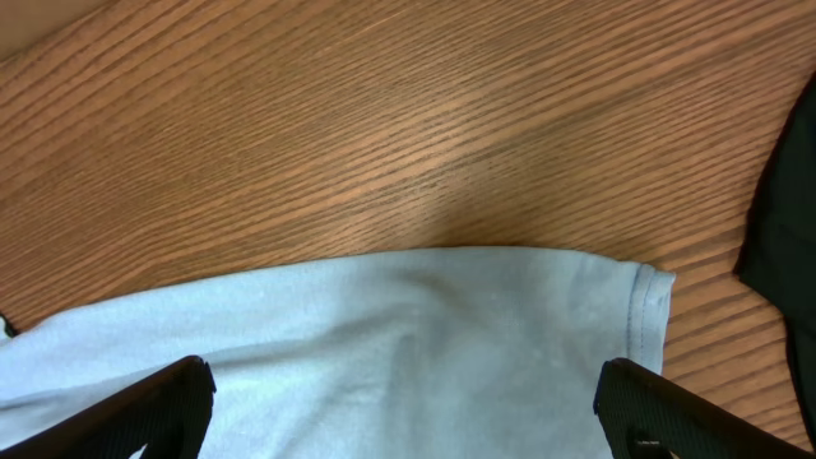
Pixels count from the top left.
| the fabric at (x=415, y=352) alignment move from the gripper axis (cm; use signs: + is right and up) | (+0.5, -8.4) |
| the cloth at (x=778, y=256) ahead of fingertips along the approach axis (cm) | 9.9 |
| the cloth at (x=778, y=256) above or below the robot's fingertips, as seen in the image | above |
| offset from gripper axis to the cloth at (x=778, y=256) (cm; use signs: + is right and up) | (+17.5, -2.1) |
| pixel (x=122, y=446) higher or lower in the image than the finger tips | lower |
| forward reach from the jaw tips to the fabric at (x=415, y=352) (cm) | 10.6 |
